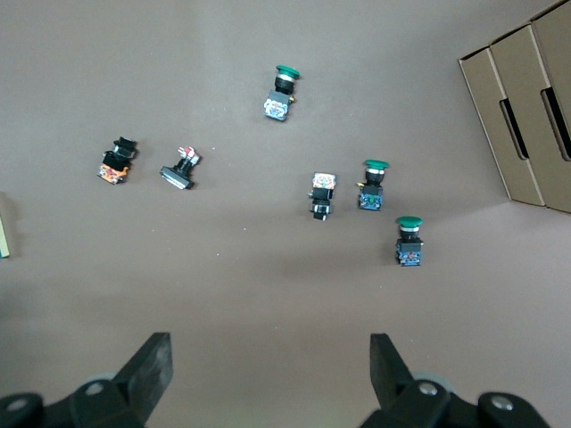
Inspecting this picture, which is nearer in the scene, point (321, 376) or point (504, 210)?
point (504, 210)

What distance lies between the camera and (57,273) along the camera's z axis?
2.080 ft

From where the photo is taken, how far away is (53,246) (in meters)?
0.624

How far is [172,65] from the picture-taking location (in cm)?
55.5

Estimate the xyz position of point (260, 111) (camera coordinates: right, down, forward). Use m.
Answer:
(-0.044, -0.170, 0.562)

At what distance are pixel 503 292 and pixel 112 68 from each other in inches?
30.10

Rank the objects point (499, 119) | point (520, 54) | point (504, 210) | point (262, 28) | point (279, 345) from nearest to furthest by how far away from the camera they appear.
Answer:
1. point (520, 54)
2. point (499, 119)
3. point (262, 28)
4. point (504, 210)
5. point (279, 345)

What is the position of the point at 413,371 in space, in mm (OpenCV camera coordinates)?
(233, 290, 636)

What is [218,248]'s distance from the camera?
0.609m

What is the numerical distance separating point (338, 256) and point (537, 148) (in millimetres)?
325

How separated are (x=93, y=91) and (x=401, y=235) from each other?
57.0 centimetres

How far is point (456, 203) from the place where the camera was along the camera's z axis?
574 millimetres

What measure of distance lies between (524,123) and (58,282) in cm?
80.0

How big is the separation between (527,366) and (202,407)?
0.614 metres

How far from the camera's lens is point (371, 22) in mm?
528

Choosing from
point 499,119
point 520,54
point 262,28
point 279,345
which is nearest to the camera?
point 520,54

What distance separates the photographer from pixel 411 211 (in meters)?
0.581

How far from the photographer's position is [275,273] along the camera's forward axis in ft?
2.010

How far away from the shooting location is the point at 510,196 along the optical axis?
0.560 meters

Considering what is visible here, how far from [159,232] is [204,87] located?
0.852 feet

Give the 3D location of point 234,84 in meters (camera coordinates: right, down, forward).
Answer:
(-0.087, -0.212, 0.555)

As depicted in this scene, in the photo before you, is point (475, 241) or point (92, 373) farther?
point (92, 373)

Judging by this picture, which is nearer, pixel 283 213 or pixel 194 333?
pixel 283 213
